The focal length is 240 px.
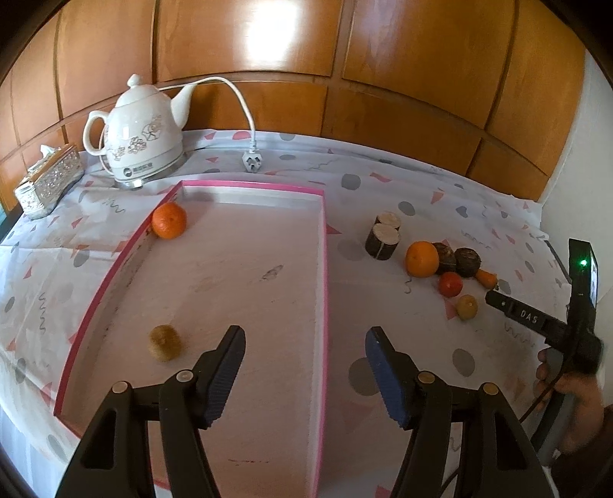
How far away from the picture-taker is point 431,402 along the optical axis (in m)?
0.058

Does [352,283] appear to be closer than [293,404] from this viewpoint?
No

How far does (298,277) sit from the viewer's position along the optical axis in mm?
212

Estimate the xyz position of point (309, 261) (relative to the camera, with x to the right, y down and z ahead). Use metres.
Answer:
(0.005, -0.004, 0.226)

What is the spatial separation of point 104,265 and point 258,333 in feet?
0.653

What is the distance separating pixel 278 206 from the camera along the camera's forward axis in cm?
28.1

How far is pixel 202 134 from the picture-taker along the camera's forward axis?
1.287 feet

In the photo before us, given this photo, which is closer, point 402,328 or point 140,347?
point 140,347

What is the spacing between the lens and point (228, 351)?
0.089 m

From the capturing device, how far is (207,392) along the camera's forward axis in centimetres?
6.5

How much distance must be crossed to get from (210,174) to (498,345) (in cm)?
43.2

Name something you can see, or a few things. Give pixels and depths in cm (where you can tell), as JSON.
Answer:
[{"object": "tissue box", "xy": [50, 180]}, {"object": "kiwi", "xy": [166, 342], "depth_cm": 13.3}, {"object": "small orange", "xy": [169, 220], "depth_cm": 20.6}, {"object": "white teapot", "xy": [144, 134], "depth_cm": 25.7}, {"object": "pink-rimmed tray", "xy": [320, 245]}, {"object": "worktop", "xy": [402, 184], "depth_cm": 34.6}]

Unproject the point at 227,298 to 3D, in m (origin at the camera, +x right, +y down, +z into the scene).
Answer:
(-0.065, 0.027, 0.189)

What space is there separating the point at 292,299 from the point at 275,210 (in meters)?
0.126

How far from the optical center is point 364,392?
15.1cm

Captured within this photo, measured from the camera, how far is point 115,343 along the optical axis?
0.461ft

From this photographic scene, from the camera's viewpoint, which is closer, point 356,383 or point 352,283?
point 356,383

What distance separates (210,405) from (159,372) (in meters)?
0.109
